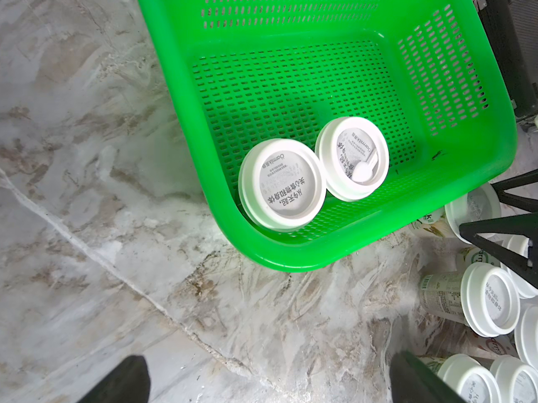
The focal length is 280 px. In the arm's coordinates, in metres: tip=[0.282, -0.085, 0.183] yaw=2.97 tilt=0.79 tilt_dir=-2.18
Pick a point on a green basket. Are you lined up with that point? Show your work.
Green basket: pixel (293, 38)
Going straight down, the gripper lands at: (193, 314)
Offset right in the picture ≈ 0.100 m
Offset up in the picture ≈ 0.292 m
Picture right, in the arm's axes = (cos(yaw), sin(yaw)) = (cos(2.97), sin(2.97)) = (-0.985, 0.171)
Picture up, in the arm's axes = (-sin(yaw), cos(yaw)) = (-0.171, -0.985)
Move = offset right · picture right + offset up · picture up = 0.100 · (-0.985, 0.171) + 0.292 · (-0.171, -0.985) = (-0.148, -0.271) m
New position = tip + move = (0.282, -0.085) + (-0.148, -0.271) = (0.134, -0.356) m
Length of the move = √((-0.148)² + (-0.271)²) = 0.309 m
Lined up (within 0.02 m)? 0.309 ≥ 0.02, so no
